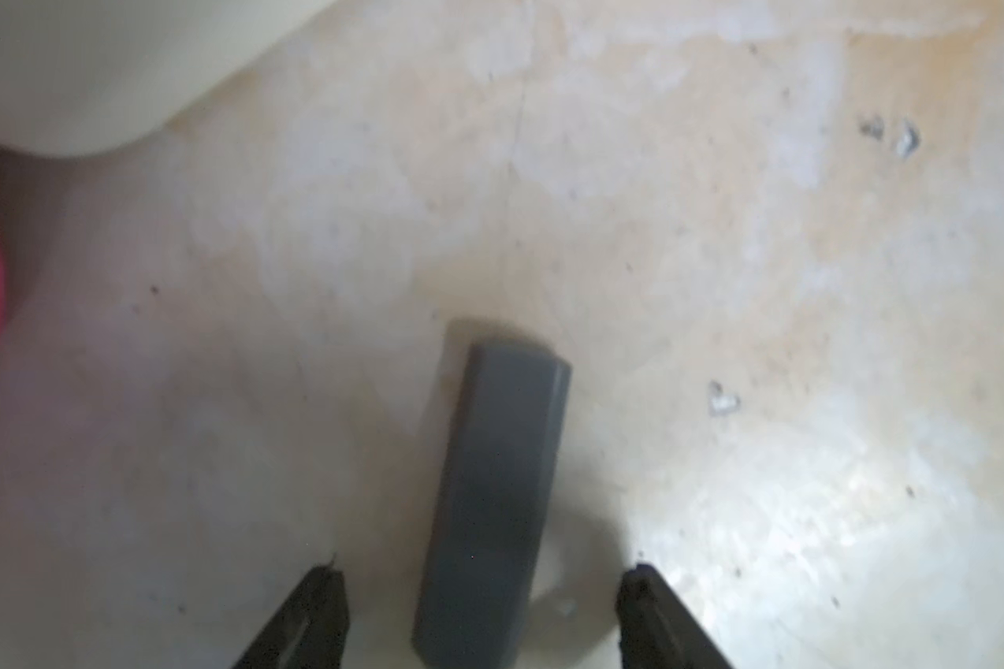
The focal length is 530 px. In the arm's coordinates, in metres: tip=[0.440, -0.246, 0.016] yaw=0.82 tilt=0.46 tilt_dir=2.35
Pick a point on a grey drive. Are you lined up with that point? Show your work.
Grey drive: pixel (494, 512)
Where the gripper would land: (494, 589)
Offset right in the image: about 0.000 m
Offset up in the image: about 0.015 m
Image right, in the arm's axes = (cos(yaw), sin(yaw)) = (cos(0.82), sin(0.82)) = (0.682, 0.731)
Image up, in the arm's axes = (-sin(yaw), cos(yaw)) = (-0.731, 0.682)
Move = offset right * image right + offset up * image up = 0.000 * (0.682, 0.731) + 0.015 * (-0.731, 0.682) = (-0.011, 0.010) m
New position = tip + move = (0.440, -0.246) + (-0.011, 0.010) = (0.429, -0.236) m
Distance to move = sqrt((-0.011)^2 + 0.010^2) = 0.015 m
Lined up (within 0.02 m)? 0.015 < 0.02, so yes
